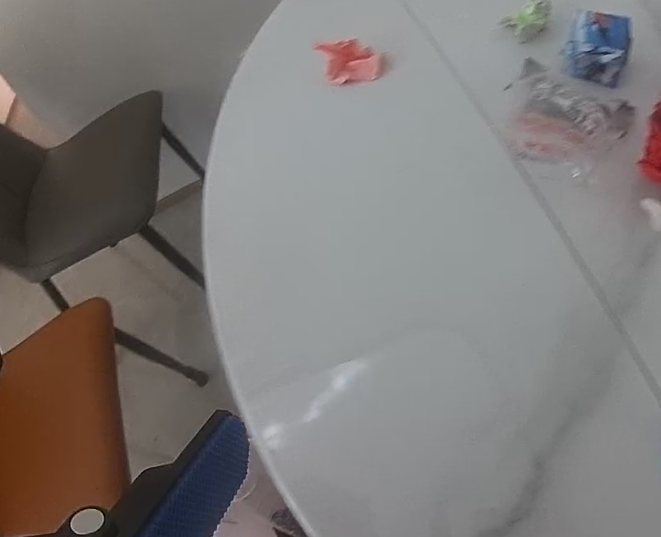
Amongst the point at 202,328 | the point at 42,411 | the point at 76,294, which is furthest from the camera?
the point at 76,294

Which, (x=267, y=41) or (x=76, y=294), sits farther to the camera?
(x=76, y=294)

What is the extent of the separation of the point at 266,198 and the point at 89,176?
2.781 feet

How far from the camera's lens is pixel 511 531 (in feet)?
0.751

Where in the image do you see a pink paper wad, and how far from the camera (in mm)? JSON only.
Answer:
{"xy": [352, 61], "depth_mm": 436}

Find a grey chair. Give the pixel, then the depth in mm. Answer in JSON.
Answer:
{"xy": [21, 176], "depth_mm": 1104}

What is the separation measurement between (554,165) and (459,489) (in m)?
0.229

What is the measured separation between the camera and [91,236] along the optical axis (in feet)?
3.139

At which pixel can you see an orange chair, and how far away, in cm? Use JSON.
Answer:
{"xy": [30, 423], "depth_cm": 76.8}

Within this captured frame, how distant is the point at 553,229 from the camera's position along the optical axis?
305mm

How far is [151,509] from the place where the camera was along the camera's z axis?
7.8 cm

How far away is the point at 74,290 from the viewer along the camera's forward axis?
156.4 centimetres

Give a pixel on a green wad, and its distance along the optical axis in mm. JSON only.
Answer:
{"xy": [527, 16], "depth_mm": 393}

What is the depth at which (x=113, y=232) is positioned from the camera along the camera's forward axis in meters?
0.953

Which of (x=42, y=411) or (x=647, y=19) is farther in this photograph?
(x=42, y=411)

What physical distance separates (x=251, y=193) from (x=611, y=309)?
0.924 ft

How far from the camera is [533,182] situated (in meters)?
0.327

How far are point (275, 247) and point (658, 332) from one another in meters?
0.264

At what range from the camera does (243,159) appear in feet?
1.406

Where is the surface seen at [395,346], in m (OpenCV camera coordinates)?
(0.039, 0.047, 0.302)

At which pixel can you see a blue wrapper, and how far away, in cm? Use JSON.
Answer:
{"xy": [598, 46], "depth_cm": 34.3}

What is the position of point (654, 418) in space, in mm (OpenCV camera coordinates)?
(174, 85, 228)
